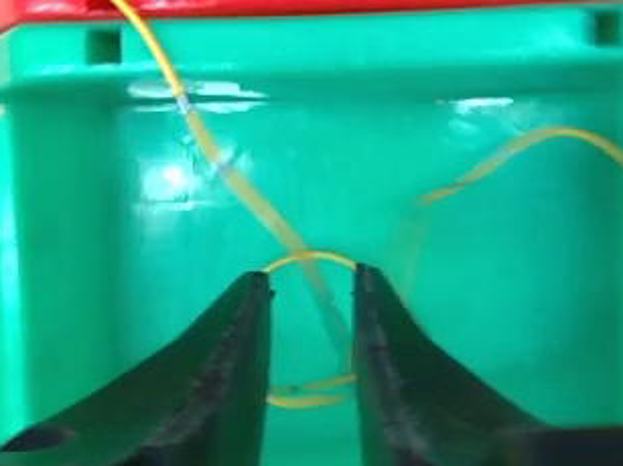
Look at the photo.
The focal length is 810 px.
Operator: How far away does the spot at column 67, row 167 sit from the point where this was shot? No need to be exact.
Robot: Approximately 20 cm.
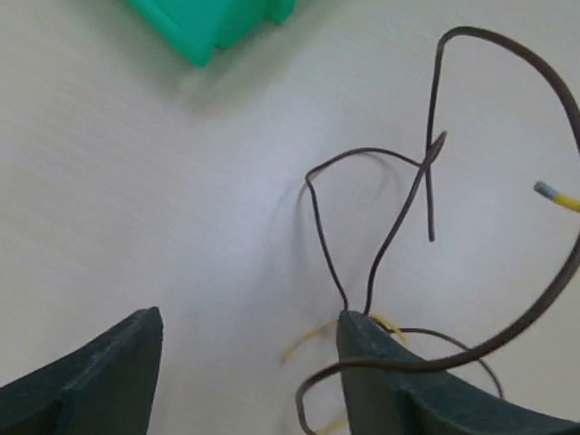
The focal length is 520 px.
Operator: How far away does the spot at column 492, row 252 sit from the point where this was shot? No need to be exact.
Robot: Approximately 24 cm.
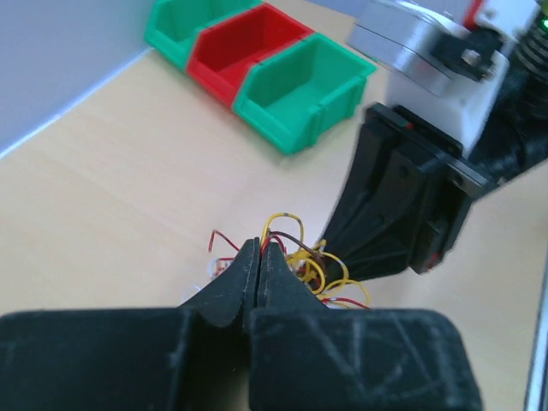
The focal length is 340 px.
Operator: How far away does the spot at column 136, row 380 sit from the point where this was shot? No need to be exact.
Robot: Approximately 3 cm.
